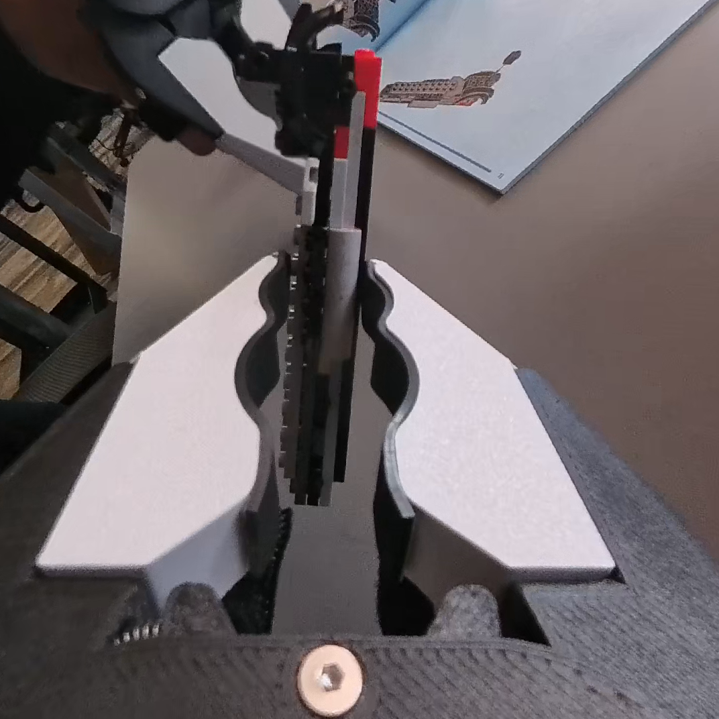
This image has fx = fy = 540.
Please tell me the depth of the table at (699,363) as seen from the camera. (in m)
0.148 metres
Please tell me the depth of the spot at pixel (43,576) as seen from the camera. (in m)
0.063 metres
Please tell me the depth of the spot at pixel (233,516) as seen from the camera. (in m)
0.071 metres
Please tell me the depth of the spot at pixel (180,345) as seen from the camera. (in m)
0.097 metres
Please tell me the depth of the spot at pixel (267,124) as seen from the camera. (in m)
0.242 metres
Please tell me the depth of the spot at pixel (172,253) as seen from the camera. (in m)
0.387 metres
